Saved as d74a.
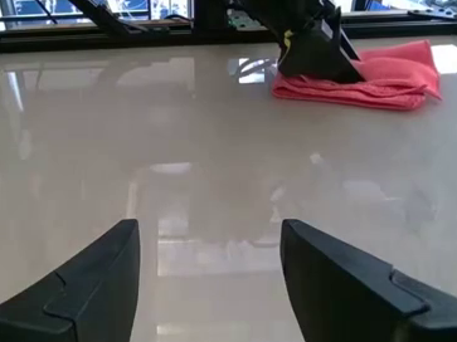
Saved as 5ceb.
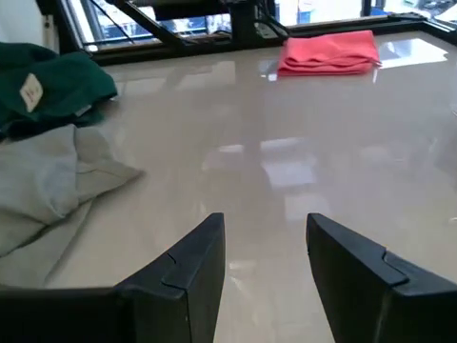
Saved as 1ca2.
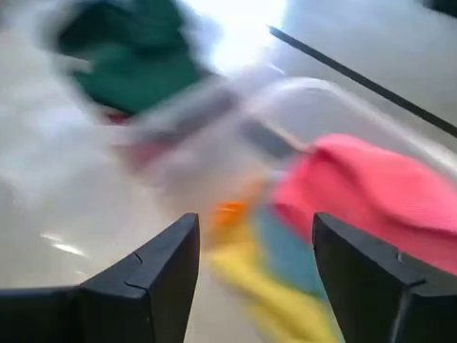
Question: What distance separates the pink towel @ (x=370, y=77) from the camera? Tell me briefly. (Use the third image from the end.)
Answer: Roughly 18.1 in.

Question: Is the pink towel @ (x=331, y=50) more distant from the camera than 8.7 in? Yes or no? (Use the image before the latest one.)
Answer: Yes

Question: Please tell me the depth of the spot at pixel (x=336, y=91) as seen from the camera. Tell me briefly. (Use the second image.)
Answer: 17.5 in.

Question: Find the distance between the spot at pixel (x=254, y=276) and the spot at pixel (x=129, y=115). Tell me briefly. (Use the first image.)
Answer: approx 9.1 in

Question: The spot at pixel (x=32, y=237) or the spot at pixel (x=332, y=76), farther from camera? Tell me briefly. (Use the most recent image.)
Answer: The spot at pixel (x=332, y=76) is further away.

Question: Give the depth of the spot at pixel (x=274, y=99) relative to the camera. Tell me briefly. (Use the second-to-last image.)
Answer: 17.3 in, roughly.

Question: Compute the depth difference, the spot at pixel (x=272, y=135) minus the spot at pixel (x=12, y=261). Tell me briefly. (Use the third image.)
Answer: Just about 3.7 in.

